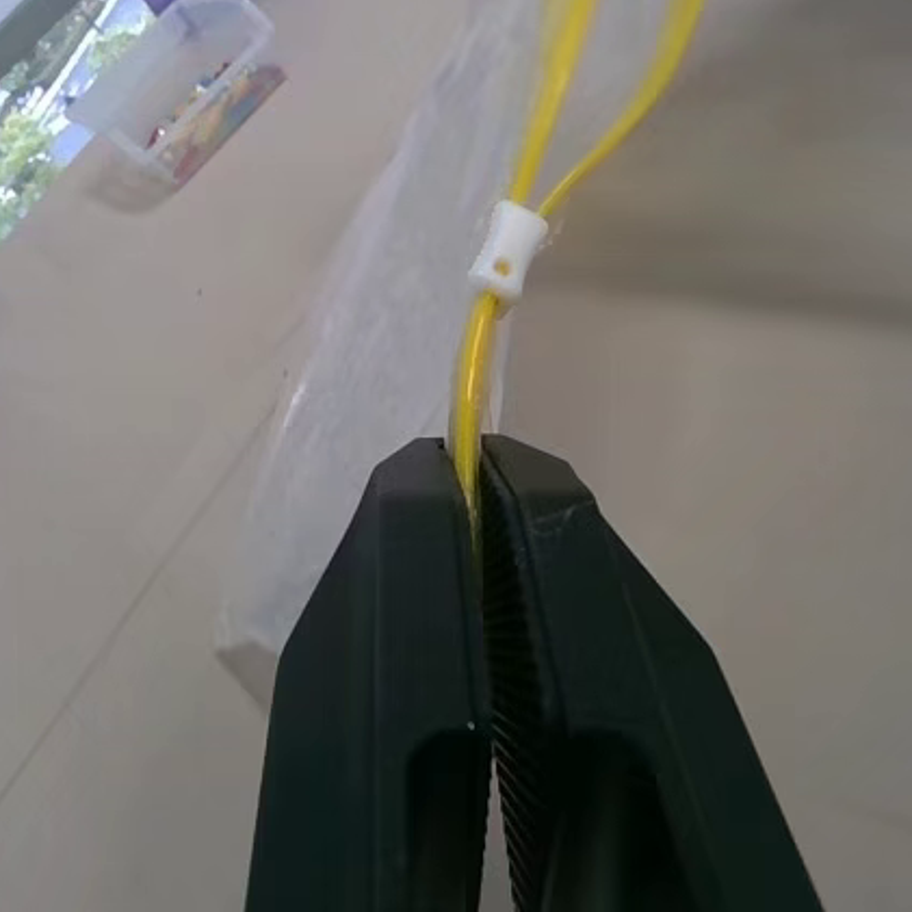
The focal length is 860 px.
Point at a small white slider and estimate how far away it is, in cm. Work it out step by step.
Position in the image: (516, 235)
Endpoints: (491, 292), (526, 208)
Span in the image = √((526 - 491)² + (292 - 208)²) = 91 px
Real span ≈ 1.2 cm
Depth = focal length · real span / span in the image = 860 · 1.2 / 91 = 11.3 cm
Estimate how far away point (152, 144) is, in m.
0.419
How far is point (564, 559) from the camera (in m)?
0.070
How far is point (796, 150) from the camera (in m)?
0.180
